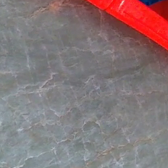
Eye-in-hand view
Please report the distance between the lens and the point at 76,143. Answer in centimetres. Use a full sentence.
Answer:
From where the picture was taken, the point at 76,143 is about 28.5 centimetres away.
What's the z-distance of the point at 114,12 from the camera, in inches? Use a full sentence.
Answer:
Looking through the camera, the point at 114,12 is about 11.8 inches away.
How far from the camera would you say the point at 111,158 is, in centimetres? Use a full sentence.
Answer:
The range from the camera to the point at 111,158 is 30.6 centimetres.
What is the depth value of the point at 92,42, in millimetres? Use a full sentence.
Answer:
The point at 92,42 sits 318 millimetres from the camera.
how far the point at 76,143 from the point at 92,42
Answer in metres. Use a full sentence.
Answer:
The estimated distance from the point at 92,42 to the point at 76,143 is 0.112 metres.
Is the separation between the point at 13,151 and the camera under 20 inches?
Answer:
Yep.
